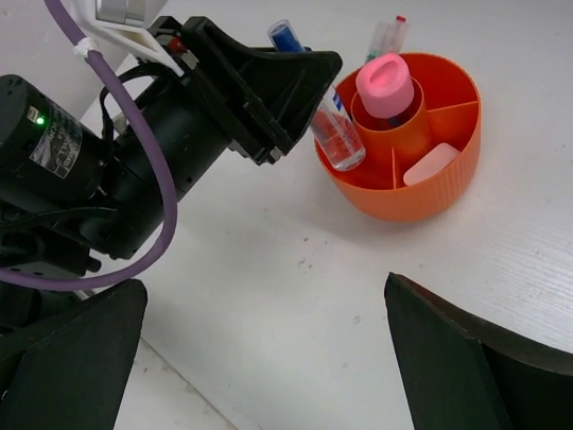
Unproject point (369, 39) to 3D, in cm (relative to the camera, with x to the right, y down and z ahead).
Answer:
(10.9, -22.9, 55.8)

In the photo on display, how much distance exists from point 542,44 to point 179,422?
1.858ft

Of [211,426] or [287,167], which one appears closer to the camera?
[211,426]

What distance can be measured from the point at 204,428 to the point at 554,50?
1.785 ft

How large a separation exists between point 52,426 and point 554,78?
513mm

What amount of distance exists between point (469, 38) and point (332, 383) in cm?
41.7

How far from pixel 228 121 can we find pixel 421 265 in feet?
0.83

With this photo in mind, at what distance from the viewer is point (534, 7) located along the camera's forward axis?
48.1cm

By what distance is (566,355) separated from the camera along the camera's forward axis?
0.08 m

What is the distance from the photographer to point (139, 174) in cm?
24.0

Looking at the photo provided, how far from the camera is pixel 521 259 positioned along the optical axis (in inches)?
14.95

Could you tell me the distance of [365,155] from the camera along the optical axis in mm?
402

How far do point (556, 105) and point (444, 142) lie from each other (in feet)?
0.45

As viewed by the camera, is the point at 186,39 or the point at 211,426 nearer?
the point at 186,39

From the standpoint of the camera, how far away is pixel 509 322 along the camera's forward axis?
36.3 centimetres

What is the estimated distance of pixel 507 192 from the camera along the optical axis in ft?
1.34

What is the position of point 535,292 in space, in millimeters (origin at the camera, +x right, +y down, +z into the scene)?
(217, 68, 365)

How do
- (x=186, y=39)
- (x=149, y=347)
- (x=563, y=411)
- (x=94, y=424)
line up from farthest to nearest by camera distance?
1. (x=149, y=347)
2. (x=186, y=39)
3. (x=94, y=424)
4. (x=563, y=411)

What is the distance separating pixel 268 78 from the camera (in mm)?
269

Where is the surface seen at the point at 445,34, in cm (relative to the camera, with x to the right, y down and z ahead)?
(19.1, -21.7, 51.4)

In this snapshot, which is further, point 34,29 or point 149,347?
point 34,29

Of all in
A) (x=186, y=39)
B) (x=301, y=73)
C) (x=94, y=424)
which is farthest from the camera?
(x=301, y=73)

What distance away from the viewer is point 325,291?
0.44 m
